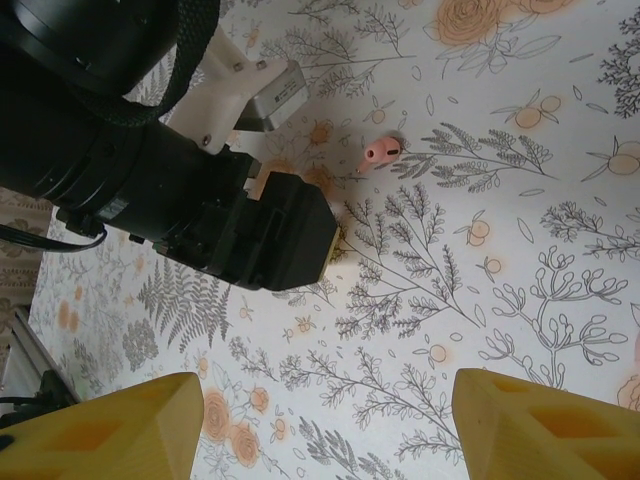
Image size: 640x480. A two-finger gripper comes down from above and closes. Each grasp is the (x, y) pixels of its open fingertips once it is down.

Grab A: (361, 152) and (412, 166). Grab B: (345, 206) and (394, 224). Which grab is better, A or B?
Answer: A

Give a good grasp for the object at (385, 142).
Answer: [[374, 137], [402, 171]]

